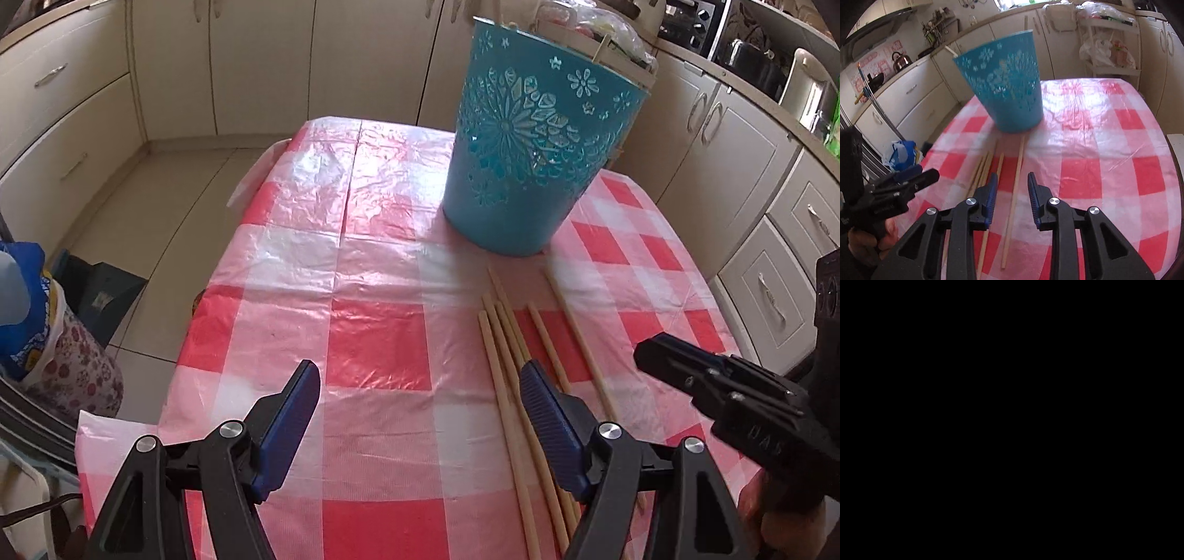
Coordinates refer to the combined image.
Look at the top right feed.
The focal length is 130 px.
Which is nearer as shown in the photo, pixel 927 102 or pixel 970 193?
pixel 970 193

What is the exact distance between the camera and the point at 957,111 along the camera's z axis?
1415 millimetres

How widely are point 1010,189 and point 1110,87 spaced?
319 millimetres

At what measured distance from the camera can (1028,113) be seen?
20.9 centimetres

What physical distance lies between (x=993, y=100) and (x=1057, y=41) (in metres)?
0.870

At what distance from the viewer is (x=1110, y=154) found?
0.484 feet

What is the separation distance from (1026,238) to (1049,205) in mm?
78

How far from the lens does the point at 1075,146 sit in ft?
0.581

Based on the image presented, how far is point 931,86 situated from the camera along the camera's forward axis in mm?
1066

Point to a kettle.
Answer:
(901, 60)

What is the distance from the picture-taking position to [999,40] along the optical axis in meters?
0.115

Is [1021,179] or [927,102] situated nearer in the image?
[1021,179]

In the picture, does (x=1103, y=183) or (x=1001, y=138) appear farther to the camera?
(x=1001, y=138)

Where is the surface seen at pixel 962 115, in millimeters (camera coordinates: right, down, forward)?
(-144, -83, 351)

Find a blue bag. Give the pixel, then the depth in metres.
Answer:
(902,155), 0.558 metres

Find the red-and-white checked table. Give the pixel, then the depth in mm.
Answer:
[1098, 151], 159 mm

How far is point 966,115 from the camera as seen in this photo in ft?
1.120

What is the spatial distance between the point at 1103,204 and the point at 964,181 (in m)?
0.200

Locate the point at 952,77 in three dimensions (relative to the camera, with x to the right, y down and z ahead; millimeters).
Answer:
(-637, -705, 1160)

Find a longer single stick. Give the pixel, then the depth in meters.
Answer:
[1017,172], 0.181 meters

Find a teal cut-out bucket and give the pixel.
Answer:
[1010, 86]

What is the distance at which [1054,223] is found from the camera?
0.065 m
